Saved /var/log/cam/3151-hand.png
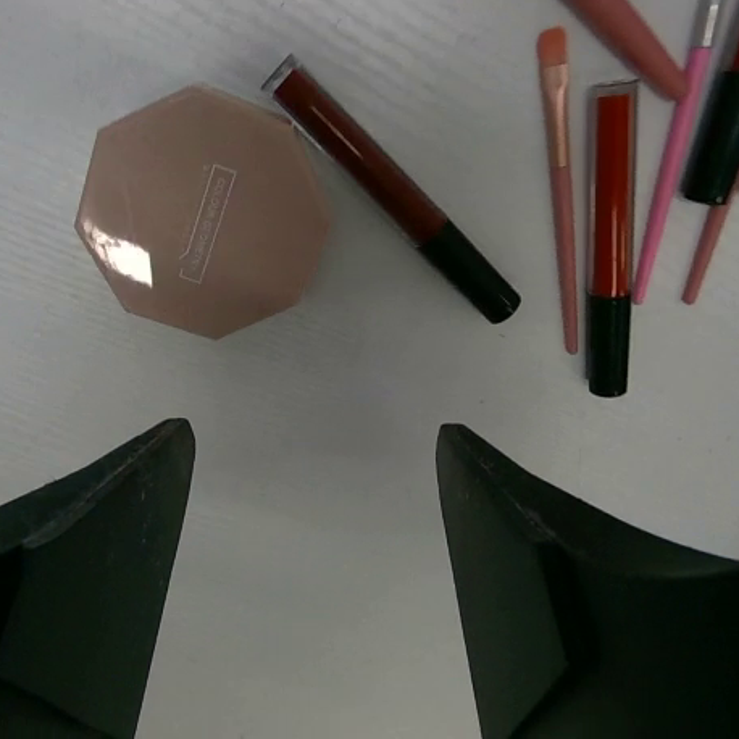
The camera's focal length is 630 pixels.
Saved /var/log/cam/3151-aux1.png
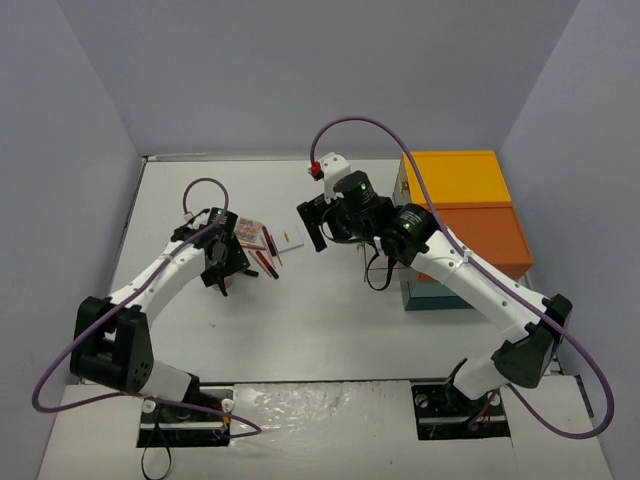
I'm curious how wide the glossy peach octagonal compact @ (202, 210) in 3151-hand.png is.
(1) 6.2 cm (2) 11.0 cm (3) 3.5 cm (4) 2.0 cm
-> 1
